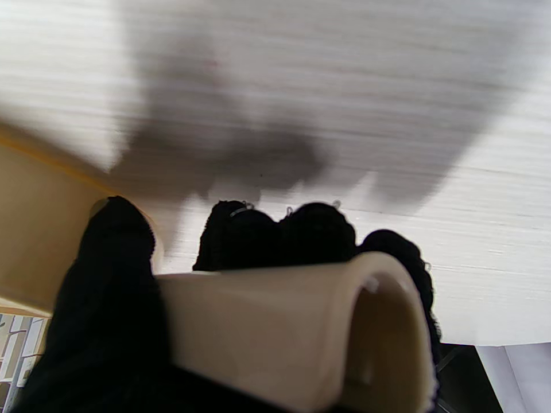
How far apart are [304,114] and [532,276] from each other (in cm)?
18.7

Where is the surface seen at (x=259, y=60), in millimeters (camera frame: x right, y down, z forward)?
(-4, -33, 72)

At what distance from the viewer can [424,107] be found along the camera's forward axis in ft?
0.26

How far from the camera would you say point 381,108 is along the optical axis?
80 millimetres

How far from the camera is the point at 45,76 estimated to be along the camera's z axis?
82 millimetres

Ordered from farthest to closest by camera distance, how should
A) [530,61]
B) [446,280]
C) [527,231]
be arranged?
[446,280] → [527,231] → [530,61]

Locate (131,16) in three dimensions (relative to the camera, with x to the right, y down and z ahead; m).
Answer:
(-0.030, -0.039, 0.065)

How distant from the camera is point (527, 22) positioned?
5.8cm

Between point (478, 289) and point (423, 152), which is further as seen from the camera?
point (478, 289)

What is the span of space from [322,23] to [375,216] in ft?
0.29

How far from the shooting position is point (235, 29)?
65 mm

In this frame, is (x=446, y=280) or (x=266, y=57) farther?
(x=446, y=280)

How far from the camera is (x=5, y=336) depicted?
0.74 metres

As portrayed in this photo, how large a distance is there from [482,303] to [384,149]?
232mm

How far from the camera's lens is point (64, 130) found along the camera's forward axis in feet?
0.33

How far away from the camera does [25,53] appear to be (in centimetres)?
7.6

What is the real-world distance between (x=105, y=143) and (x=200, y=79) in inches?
1.90

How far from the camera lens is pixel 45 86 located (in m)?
0.09

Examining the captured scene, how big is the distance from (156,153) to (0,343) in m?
0.95

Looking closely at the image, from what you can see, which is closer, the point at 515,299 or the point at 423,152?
the point at 423,152

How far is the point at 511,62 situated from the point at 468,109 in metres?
0.01

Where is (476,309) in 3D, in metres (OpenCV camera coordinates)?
(0.181, 0.093, 0.280)

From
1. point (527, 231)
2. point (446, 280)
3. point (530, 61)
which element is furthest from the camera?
point (446, 280)
